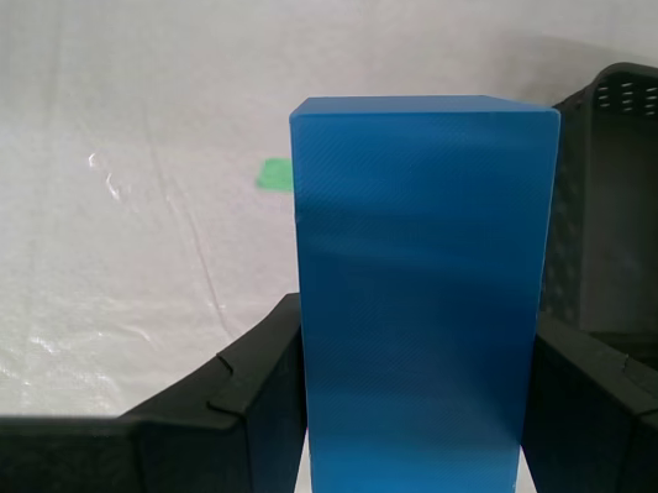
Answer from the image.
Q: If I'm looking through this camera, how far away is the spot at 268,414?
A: It's roughly 0.067m from the lens.
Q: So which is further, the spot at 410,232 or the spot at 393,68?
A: Looks like the spot at 393,68.
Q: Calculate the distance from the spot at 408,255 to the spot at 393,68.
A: Around 0.246m.
